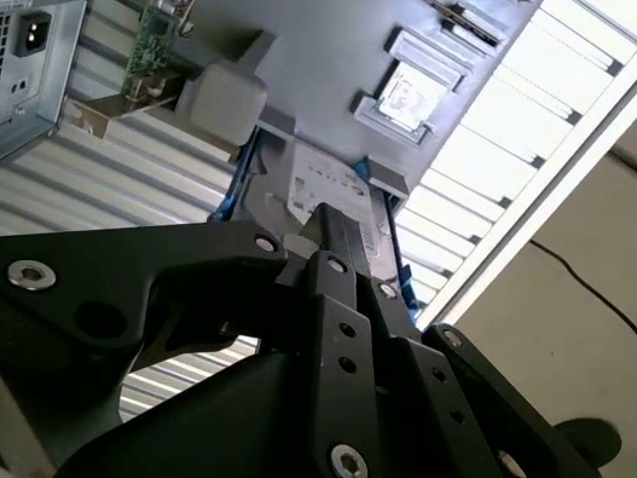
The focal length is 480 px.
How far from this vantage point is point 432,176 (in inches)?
14.90

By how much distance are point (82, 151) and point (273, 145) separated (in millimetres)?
162

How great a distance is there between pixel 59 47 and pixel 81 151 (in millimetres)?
78

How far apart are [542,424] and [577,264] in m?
1.469

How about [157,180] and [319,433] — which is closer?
[319,433]

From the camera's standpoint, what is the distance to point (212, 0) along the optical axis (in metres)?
0.311

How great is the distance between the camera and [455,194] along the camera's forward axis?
15.26 inches

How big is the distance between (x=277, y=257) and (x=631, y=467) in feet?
7.763

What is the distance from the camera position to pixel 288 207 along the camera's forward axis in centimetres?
26.4

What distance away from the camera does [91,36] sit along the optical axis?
327mm

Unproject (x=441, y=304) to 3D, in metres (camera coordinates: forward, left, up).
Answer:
(0.444, -0.114, -0.061)

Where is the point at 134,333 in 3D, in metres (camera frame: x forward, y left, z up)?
(0.069, 0.027, -0.014)

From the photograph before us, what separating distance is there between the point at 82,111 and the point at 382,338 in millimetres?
198

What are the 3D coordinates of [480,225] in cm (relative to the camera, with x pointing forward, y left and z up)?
(40.3, -13.6, 1.1)

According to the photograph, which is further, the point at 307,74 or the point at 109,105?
the point at 307,74

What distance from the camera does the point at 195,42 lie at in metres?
0.324

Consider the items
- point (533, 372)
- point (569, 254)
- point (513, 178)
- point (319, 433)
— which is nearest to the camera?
point (319, 433)

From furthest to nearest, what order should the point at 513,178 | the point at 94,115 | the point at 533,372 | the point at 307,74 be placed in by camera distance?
the point at 533,372 > the point at 513,178 > the point at 307,74 > the point at 94,115

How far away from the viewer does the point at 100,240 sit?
0.084 m

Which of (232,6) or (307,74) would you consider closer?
(232,6)

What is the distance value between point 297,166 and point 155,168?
0.132m

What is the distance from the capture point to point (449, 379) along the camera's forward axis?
9.2 cm

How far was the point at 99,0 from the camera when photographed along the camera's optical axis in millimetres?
317
